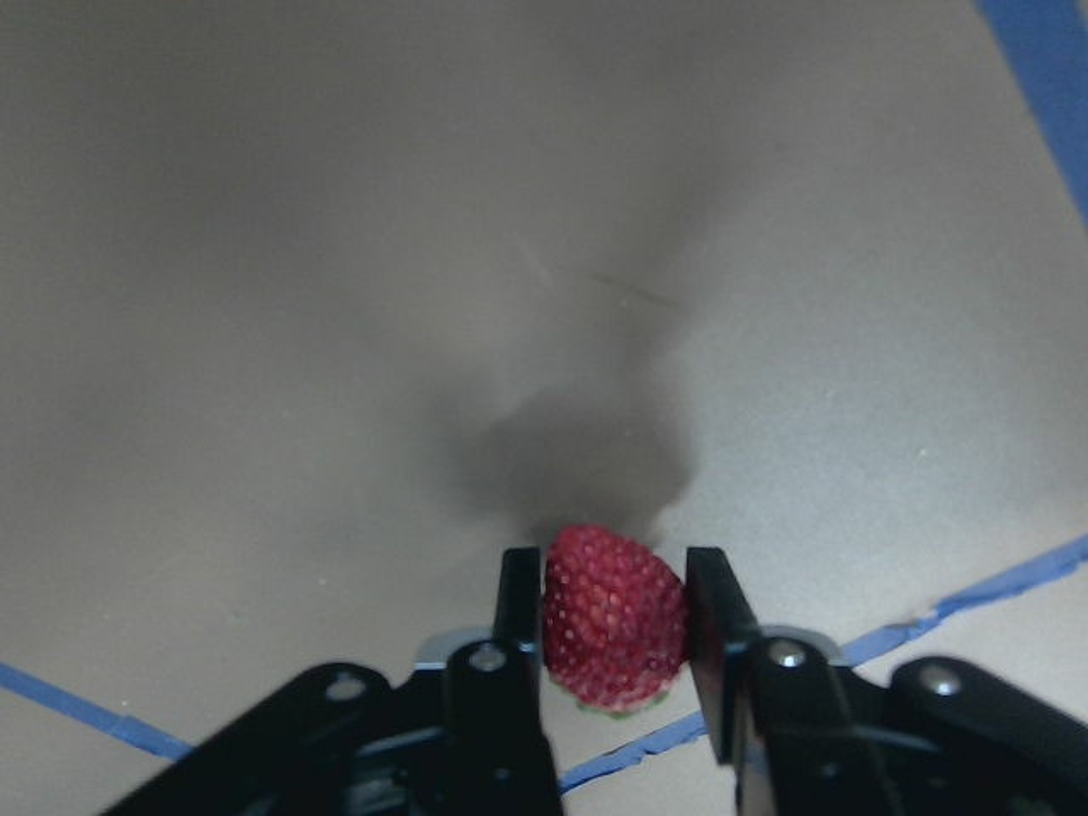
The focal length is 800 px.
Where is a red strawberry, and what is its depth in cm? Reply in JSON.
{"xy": [614, 599], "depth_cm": 14.0}
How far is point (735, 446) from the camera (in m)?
0.149
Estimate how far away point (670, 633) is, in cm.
14.2
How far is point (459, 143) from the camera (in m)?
0.113
